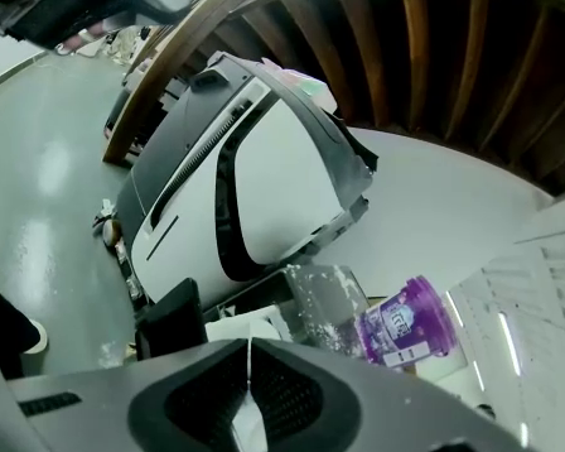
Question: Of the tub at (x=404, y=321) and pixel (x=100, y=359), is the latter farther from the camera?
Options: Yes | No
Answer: Yes

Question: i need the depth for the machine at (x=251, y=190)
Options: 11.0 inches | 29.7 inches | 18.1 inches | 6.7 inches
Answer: 18.1 inches

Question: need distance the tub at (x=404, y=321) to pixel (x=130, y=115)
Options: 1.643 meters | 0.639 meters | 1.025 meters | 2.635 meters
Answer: 1.643 meters

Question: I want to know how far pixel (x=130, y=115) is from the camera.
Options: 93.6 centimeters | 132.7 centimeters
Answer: 93.6 centimeters

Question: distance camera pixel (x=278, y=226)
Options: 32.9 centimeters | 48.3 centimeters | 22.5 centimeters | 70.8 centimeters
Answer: 48.3 centimeters

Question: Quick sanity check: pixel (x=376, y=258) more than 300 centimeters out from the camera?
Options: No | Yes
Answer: No

